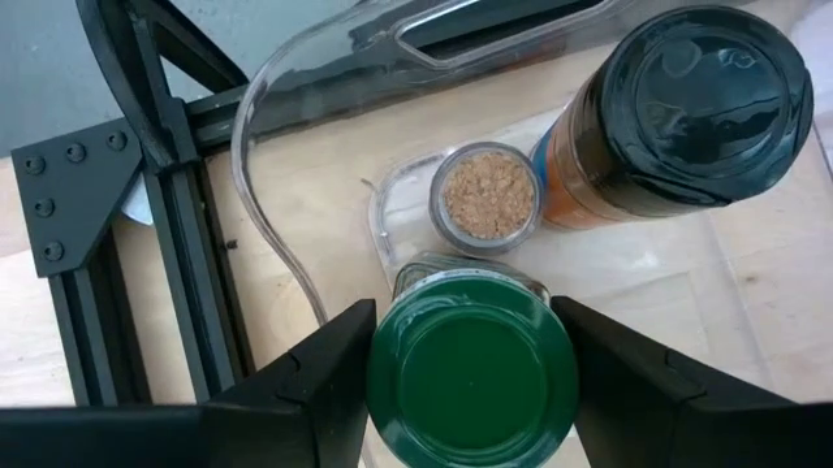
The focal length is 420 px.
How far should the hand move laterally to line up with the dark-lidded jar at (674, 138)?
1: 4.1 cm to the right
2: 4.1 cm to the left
1

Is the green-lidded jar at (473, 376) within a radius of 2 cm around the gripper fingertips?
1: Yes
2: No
2

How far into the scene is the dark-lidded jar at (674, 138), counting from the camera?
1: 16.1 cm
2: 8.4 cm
2

